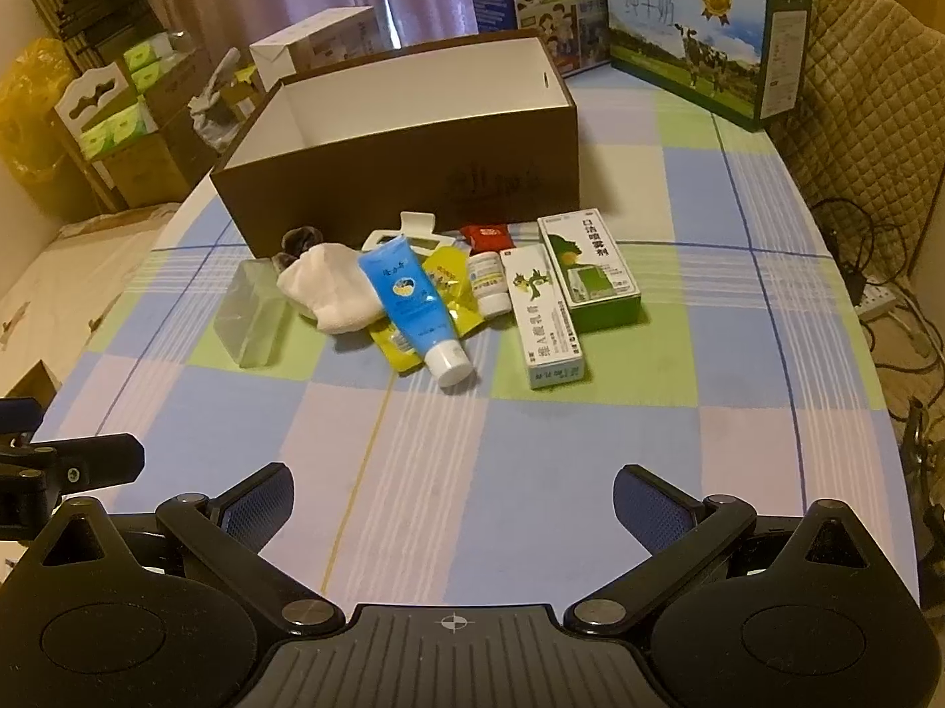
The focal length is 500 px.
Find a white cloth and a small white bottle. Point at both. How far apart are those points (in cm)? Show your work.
White cloth: at (335, 292), depth ≈ 39.7 cm
Small white bottle: at (488, 282), depth ≈ 38.3 cm
Gap across the image ≈ 12.3 cm
Depth gap = 39.7 - 38.3 = 1.4 cm
Total distance = √(gap across the image² + depth gap²) = √(12.3² + 1.4²) = 12.4 cm
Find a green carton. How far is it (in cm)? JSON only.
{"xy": [588, 269], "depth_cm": 38.1}
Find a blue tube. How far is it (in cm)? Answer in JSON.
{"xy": [415, 309], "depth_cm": 38.7}
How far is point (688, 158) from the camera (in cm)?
50.1
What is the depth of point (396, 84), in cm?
58.7
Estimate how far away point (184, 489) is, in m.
0.350
